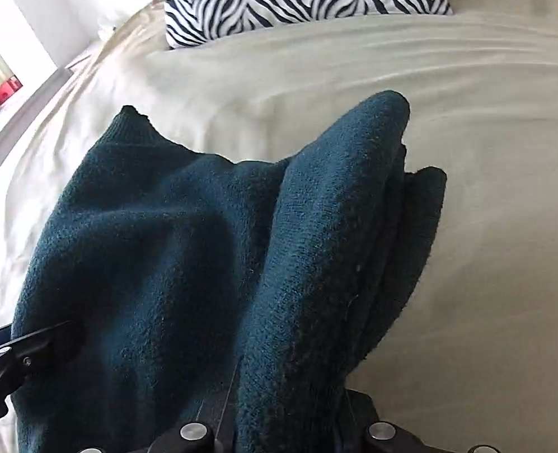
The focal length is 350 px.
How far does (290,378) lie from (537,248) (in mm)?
239

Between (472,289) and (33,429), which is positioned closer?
(33,429)

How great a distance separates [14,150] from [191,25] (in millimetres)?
506

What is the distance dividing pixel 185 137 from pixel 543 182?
1.286 ft

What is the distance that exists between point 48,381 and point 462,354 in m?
0.25

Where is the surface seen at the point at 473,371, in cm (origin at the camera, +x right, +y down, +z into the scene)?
(12.1, 8.6, 17.8)

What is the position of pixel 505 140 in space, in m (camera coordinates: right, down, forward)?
(0.221, -0.094, 0.285)

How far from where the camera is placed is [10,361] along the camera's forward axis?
5.53 inches

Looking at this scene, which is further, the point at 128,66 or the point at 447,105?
the point at 128,66

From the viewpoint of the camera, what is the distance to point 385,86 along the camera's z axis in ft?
1.24

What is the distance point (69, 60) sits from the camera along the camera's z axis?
158.0 cm

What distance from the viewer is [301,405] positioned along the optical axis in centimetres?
7.5

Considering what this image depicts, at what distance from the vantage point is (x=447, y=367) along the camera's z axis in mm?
184

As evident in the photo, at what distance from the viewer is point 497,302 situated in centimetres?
20.0

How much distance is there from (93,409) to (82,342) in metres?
0.04

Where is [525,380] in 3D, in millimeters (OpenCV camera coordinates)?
(156, 91, 162)

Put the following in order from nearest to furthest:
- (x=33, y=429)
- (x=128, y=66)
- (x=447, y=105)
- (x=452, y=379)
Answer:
(x=33, y=429)
(x=452, y=379)
(x=447, y=105)
(x=128, y=66)

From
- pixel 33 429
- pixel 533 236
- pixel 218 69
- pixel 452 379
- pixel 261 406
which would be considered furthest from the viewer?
pixel 218 69

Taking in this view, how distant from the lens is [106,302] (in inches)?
6.52

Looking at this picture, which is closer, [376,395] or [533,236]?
[376,395]

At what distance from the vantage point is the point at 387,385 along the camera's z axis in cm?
18.8

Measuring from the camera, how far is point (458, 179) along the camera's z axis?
27.1 centimetres

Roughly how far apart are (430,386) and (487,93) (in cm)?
33.3
